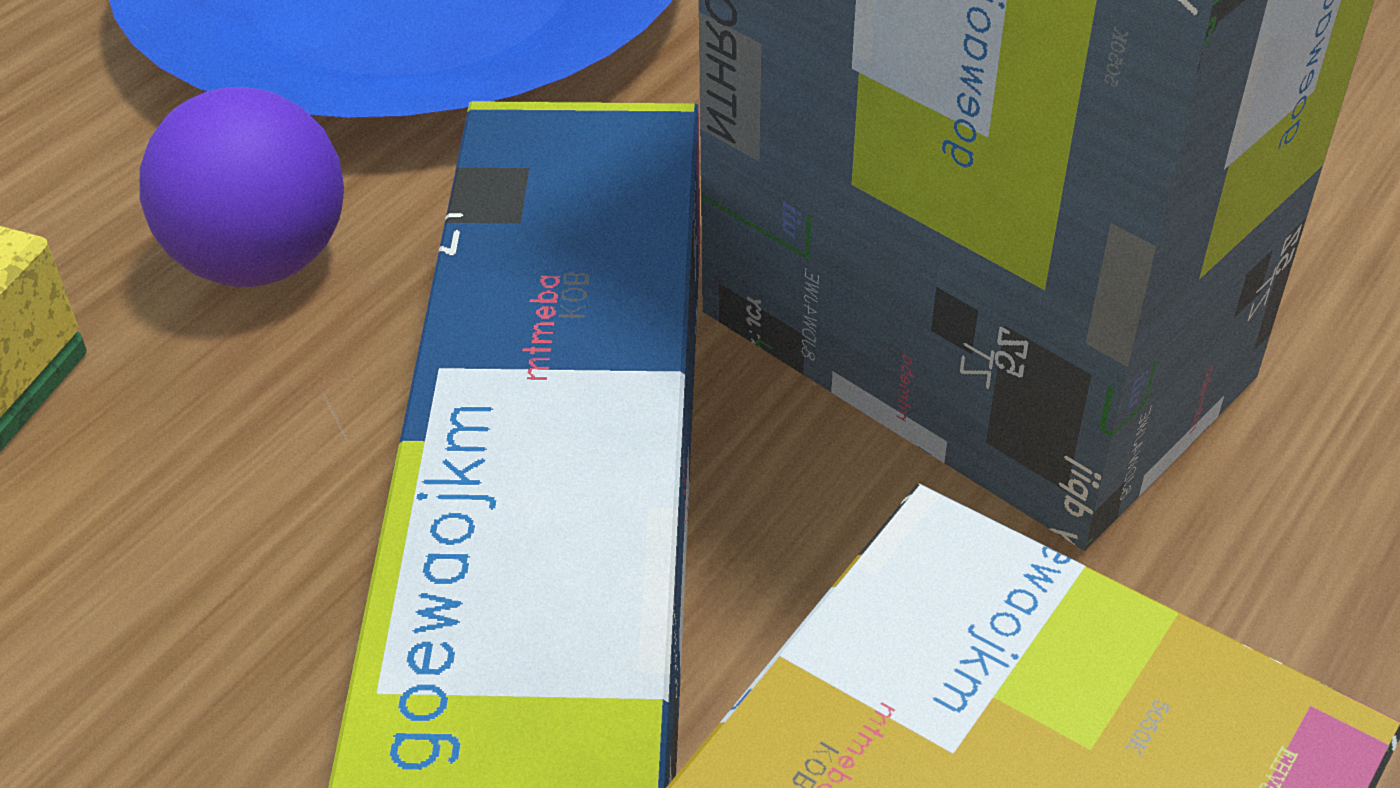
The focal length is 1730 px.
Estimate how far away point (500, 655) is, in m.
0.273
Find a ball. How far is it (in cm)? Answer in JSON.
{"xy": [241, 186], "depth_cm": 36.3}
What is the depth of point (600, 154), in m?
0.362
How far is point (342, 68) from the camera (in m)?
0.447
